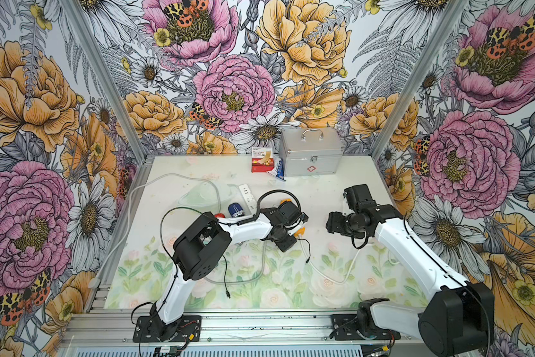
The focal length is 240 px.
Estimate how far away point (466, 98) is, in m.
0.750
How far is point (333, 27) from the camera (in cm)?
83.2
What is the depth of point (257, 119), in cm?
111.5
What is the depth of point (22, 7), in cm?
61.0
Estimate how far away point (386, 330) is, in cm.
74.6
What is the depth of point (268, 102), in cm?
104.3
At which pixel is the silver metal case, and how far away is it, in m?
(315, 150), 1.049 m
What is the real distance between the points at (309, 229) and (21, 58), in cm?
101.6
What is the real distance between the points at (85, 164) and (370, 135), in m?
1.219
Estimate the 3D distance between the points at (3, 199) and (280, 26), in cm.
91.5
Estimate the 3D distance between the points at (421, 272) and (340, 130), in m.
0.816
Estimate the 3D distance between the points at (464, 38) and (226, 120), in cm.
87.0
